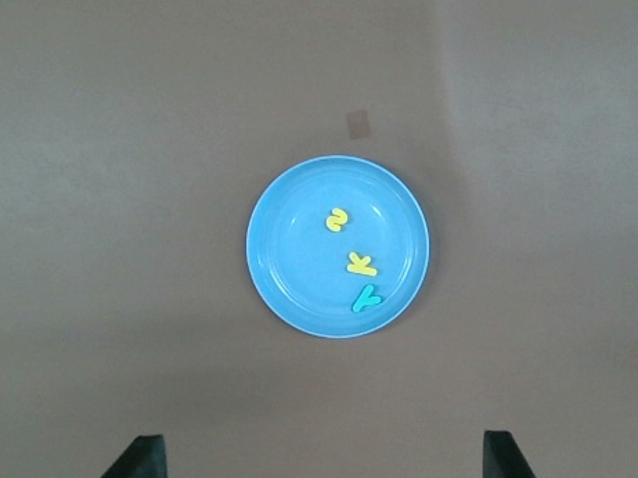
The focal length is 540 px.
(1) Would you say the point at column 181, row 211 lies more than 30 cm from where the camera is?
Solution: Yes
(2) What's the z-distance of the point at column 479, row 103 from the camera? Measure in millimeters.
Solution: 575 mm
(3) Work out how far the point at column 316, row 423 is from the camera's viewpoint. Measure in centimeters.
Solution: 62 cm
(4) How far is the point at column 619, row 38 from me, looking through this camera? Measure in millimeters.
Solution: 554 mm
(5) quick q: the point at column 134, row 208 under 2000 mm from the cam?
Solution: Yes
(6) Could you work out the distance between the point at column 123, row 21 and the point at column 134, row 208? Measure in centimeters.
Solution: 21 cm
